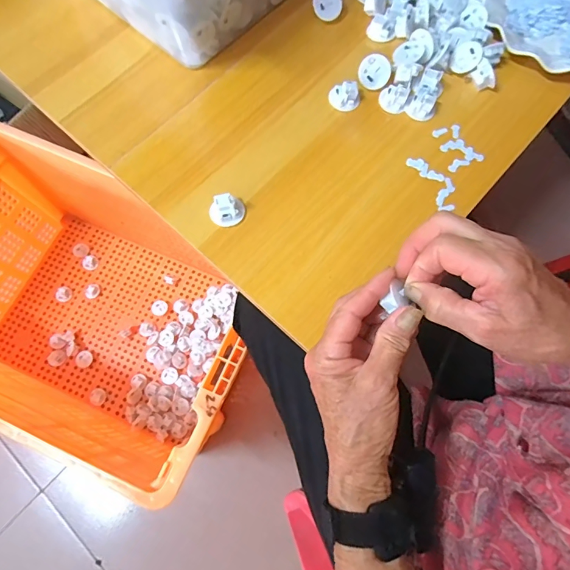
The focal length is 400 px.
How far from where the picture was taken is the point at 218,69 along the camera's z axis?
44.4cm

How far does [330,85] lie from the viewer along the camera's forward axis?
450 millimetres

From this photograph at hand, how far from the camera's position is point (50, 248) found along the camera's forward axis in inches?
35.82

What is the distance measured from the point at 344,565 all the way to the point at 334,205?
29.4cm

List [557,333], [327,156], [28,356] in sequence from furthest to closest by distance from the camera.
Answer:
[28,356] → [327,156] → [557,333]

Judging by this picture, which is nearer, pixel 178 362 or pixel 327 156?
pixel 327 156

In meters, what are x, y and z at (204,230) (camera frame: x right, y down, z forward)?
(-0.077, -0.052, 0.385)

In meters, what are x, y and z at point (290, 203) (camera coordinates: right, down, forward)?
(0.005, -0.080, 0.393)

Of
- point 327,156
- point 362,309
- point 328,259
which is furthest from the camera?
point 327,156

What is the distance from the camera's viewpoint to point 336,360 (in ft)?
0.93

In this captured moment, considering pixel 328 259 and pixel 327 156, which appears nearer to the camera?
pixel 328 259

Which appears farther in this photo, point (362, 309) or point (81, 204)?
point (81, 204)

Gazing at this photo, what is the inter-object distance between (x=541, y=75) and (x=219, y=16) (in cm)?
35.2

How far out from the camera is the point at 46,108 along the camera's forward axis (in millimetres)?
439

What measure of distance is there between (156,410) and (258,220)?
0.55 meters

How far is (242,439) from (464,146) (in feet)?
2.14

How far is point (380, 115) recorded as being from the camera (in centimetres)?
43.7

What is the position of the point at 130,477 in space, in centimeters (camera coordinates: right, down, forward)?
(-19.8, 24.5, 51.4)

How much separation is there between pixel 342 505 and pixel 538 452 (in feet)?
0.55

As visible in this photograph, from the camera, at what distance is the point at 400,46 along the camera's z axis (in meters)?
0.44

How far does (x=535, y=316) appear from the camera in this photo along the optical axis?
243 millimetres

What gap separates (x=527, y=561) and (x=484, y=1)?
0.53 metres

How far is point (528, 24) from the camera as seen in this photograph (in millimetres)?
459
